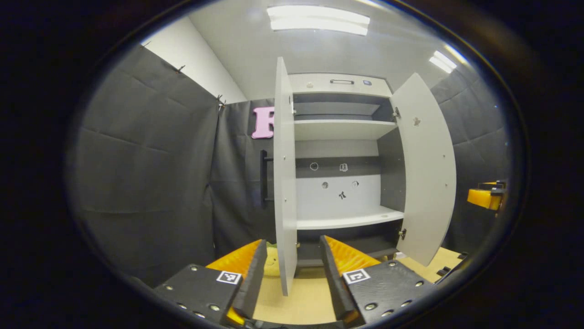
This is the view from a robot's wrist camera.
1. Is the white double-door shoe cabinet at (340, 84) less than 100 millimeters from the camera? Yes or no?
no
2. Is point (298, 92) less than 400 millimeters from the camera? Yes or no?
yes
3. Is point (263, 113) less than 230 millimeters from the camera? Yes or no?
no
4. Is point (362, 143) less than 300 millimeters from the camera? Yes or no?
no
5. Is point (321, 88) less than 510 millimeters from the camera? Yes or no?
yes
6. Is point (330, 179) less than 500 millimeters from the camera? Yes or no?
yes
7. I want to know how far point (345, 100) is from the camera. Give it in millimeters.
approx. 273 millimeters
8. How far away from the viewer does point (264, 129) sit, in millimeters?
approx. 560 millimeters
